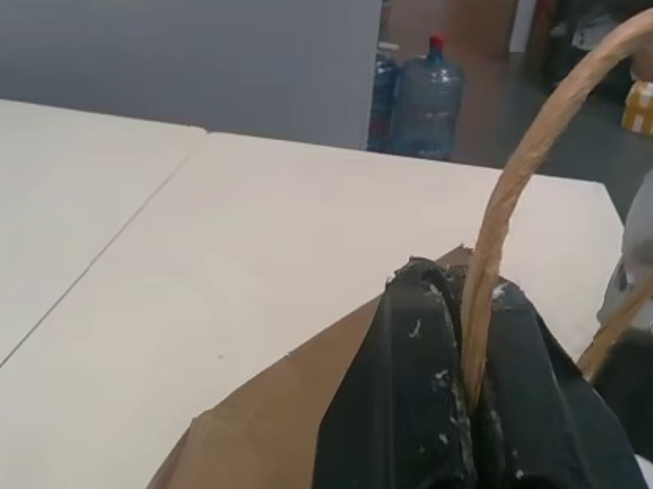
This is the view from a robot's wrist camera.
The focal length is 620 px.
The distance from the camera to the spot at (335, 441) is 0.064 meters.
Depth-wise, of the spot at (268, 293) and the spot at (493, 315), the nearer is the spot at (493, 315).
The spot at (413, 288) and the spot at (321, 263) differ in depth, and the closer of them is the spot at (413, 288).
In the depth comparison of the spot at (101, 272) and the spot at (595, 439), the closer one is the spot at (595, 439).
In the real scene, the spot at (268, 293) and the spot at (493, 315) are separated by 0.346 meters, point to point.
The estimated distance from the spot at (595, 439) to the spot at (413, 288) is 0.028 meters.
